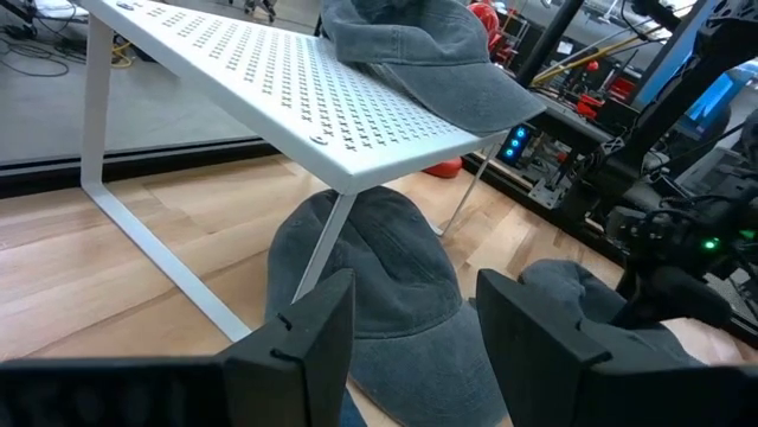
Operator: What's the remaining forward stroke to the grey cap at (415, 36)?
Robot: 9.0 in
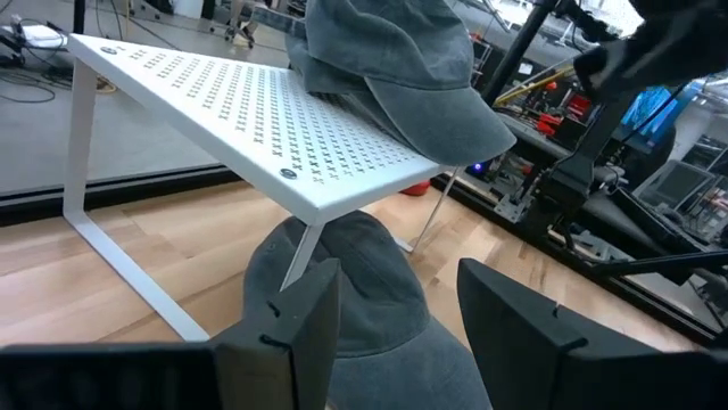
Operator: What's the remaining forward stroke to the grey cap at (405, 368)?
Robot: 4.2 in
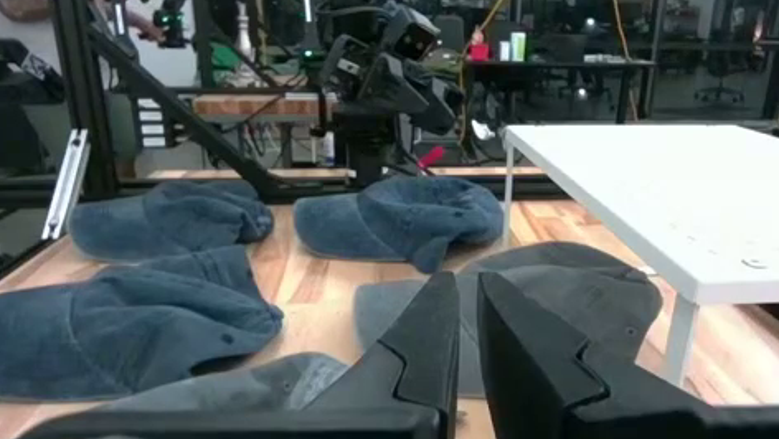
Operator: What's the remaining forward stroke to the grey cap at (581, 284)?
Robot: 10.4 in
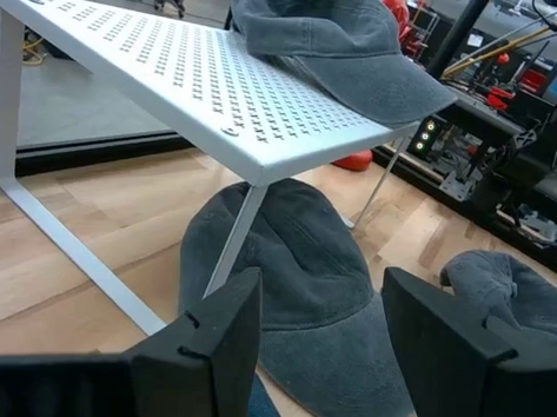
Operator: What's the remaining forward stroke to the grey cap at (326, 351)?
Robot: 4.3 in
